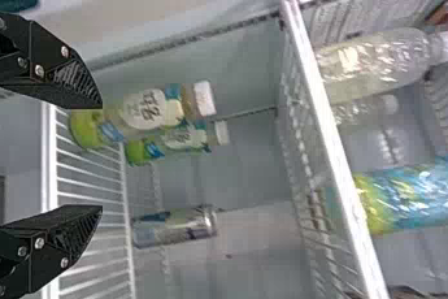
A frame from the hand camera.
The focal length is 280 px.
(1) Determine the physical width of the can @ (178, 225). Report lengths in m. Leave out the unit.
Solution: 0.049
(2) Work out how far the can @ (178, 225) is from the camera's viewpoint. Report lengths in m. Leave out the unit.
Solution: 0.426
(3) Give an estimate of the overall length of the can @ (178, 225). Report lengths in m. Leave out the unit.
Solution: 0.130
